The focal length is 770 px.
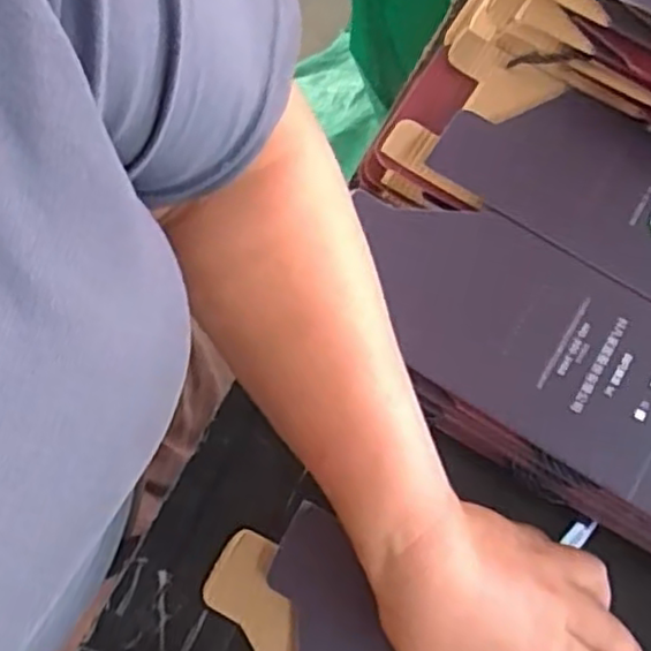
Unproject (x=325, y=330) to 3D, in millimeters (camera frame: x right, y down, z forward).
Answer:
(0, 1, 330)

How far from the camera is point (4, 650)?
0.769 ft

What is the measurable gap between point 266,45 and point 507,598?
257 mm

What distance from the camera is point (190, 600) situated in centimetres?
41.5

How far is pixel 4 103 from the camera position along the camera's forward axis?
170mm

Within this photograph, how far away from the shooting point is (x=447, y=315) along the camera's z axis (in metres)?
0.41

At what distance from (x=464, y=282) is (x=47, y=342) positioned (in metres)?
0.26

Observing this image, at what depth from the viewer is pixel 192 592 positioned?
41.7 centimetres

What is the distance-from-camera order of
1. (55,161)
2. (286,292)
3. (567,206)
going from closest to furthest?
(55,161), (286,292), (567,206)

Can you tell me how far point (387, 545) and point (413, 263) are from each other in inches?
5.92

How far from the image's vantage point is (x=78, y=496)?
0.773ft

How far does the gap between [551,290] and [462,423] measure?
0.278 feet

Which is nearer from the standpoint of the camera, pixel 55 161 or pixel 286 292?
pixel 55 161

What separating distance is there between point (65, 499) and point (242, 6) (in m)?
0.19

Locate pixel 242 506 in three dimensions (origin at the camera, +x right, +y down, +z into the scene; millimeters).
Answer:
(-45, 97, 427)

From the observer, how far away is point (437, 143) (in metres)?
0.43

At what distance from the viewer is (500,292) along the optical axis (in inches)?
16.08

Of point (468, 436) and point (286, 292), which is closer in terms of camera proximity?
point (286, 292)

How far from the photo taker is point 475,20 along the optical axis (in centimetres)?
44.6

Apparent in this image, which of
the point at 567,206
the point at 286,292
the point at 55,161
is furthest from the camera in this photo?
the point at 567,206

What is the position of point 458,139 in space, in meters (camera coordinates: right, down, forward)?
(0.076, -0.106, 0.430)

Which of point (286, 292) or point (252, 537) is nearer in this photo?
point (286, 292)

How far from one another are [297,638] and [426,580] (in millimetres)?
99
